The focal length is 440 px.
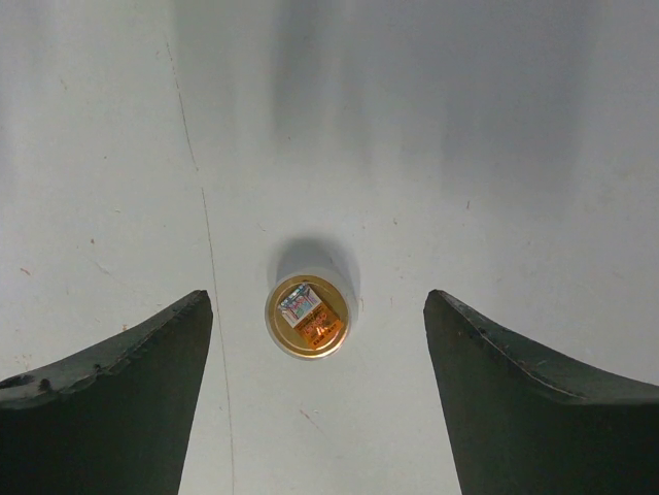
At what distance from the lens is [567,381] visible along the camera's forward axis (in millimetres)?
75

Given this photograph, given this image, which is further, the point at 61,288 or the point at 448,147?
the point at 61,288

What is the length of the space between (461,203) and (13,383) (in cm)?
16.1

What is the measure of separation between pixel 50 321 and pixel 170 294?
80mm

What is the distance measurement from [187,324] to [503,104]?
0.14 m

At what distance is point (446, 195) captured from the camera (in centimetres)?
18.6

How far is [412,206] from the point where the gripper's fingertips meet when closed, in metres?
0.07

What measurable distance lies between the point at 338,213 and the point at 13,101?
0.631 ft

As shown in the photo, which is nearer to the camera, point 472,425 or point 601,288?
point 472,425

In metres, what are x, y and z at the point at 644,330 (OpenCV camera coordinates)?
(0.122, 0.032, 0.172)

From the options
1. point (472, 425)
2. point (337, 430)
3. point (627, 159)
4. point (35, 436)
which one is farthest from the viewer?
point (337, 430)

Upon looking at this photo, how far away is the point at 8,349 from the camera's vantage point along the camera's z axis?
0.25 m

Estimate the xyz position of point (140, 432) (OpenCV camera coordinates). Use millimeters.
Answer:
(-39, 38, 90)

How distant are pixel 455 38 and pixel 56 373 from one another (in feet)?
0.59

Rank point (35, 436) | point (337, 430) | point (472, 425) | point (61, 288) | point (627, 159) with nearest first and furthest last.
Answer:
point (35, 436), point (472, 425), point (627, 159), point (337, 430), point (61, 288)

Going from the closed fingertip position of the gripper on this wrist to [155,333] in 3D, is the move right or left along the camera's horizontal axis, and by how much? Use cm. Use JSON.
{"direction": "left", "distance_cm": 3.7}

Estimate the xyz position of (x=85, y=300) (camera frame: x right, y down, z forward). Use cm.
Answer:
(-13.2, 2.9, 23.6)

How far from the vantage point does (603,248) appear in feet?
0.57

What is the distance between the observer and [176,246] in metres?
0.22

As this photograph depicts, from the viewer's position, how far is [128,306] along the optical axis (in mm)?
229

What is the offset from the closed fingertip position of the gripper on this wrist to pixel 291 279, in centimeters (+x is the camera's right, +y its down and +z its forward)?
(-1.3, -0.4, 4.4)

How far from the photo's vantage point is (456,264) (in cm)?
18.7

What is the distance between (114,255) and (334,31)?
0.508 feet

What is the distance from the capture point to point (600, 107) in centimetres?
17.0

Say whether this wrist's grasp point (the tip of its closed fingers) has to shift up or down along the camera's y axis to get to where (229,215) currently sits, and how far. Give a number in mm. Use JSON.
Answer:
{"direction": "up", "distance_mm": 33}

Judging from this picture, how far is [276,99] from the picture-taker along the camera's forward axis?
7.89 inches

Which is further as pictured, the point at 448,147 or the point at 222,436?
the point at 222,436
